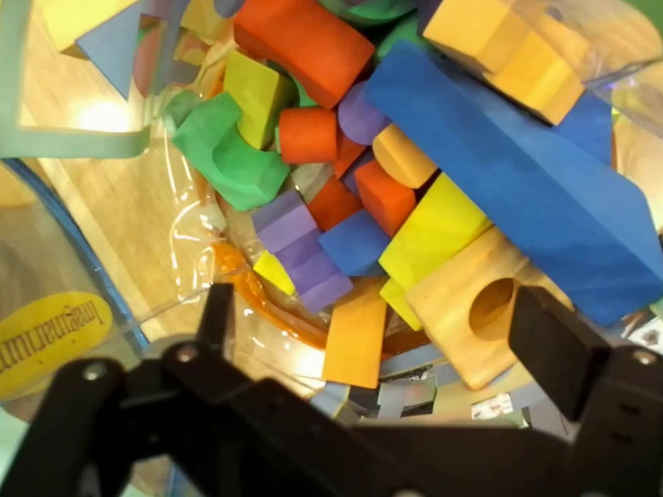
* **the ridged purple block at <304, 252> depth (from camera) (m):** 0.348
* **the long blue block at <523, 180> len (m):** 0.166
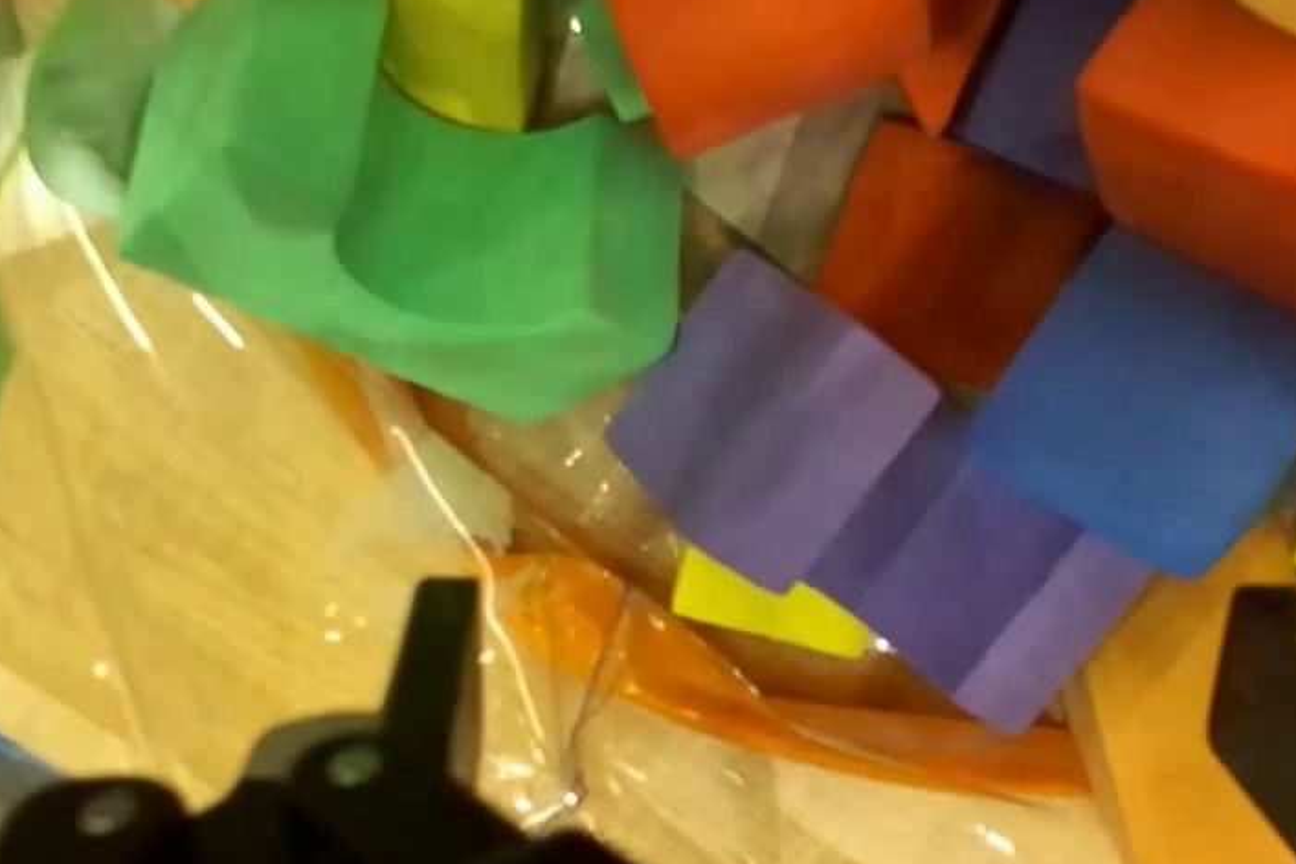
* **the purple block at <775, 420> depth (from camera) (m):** 0.181
